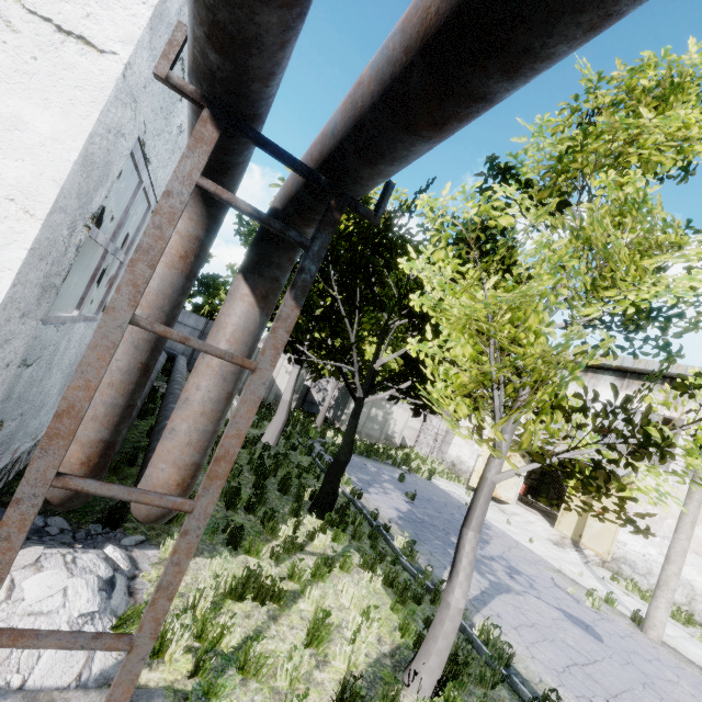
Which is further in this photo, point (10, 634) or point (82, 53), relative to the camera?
point (82, 53)

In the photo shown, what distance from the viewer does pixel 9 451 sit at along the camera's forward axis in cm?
487

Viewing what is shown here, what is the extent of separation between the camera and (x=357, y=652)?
4.96 meters

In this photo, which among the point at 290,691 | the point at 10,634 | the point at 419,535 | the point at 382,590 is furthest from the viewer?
the point at 419,535

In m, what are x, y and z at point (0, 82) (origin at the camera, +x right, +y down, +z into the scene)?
(-2.79, -2.14, 2.80)

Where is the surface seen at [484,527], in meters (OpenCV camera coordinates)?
(5.75, 7.60, 15.16)

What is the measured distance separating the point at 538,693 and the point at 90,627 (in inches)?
263

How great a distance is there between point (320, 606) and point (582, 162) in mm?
7503

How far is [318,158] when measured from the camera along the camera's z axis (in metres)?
2.66

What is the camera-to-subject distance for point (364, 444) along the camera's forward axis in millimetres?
22422

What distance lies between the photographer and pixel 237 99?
7.33 ft

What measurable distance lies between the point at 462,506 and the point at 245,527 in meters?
13.6

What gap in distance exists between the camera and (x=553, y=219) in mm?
4953

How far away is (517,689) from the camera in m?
5.48

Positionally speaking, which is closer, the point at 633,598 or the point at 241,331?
the point at 241,331

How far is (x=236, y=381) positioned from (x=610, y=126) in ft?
18.4

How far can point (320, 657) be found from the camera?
15.1 feet

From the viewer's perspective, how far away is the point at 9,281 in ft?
9.60

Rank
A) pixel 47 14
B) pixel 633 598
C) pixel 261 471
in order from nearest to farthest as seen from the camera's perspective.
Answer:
pixel 47 14
pixel 261 471
pixel 633 598

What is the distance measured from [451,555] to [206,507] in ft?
32.3

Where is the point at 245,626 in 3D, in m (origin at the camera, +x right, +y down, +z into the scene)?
(-1.38, 3.60, 4.59)

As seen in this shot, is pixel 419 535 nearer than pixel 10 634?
No

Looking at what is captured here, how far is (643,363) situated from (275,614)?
21.4 meters
